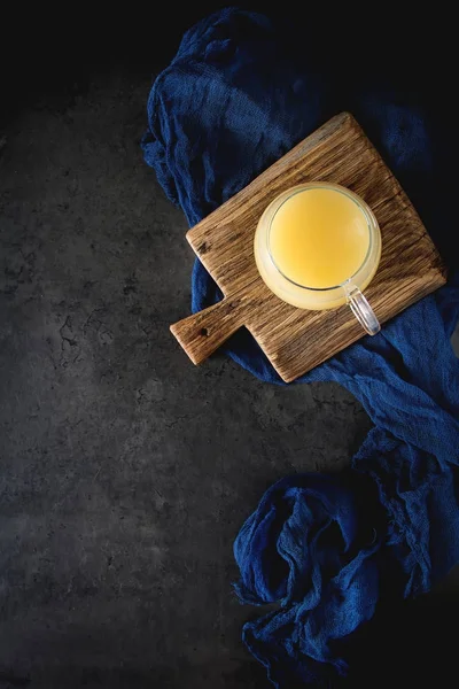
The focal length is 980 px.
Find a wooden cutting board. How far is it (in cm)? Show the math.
Pixel: (267, 310)
Opposite edges: (189, 356), (396, 182)
Apparent size = √((396 − 189)² + (356 − 182)²) = 270 px
Actual size ≈ 20.3 cm
Depth = focal length × actual size ÷ apparent size = 980 × 20.3 ÷ 270 = 73.7 cm
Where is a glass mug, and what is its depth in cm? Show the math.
Pixel: (320, 249)
Opposite edges: (282, 193), (375, 333)
Apparent size = √((375 − 282)² + (333 − 193)²) = 168 px
Actual size ≈ 11.8 cm
Depth = focal length × actual size ÷ apparent size = 980 × 11.8 ÷ 168 = 68.8 cm
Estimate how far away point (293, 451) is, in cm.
82.2
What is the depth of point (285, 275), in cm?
69.0
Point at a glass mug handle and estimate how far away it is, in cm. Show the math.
Pixel: (362, 309)
Opposite edges: (347, 284), (375, 333)
Apparent size = √((375 − 347)² + (333 − 284)²) = 56 px
Actual size ≈ 3.9 cm
Depth = focal length × actual size ÷ apparent size = 980 × 3.9 ÷ 56 = 68.2 cm
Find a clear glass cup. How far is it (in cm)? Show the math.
Pixel: (321, 293)
Opposite edges: (264, 213), (380, 326)
Apparent size = √((380 − 264)² + (326 − 213)²) = 162 px
Actual size ≈ 11.5 cm
Depth = focal length × actual size ÷ apparent size = 980 × 11.5 ÷ 162 = 69.6 cm
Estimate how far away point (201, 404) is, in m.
0.826
